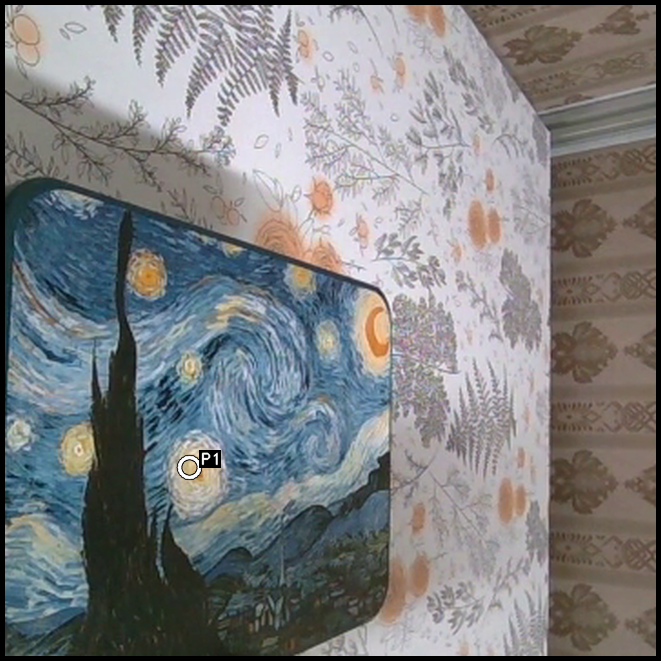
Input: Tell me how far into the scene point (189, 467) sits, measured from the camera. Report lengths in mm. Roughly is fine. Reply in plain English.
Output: It's roughly 190 mm from the lens.
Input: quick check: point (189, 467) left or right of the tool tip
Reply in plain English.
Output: It's left for point (189, 467).
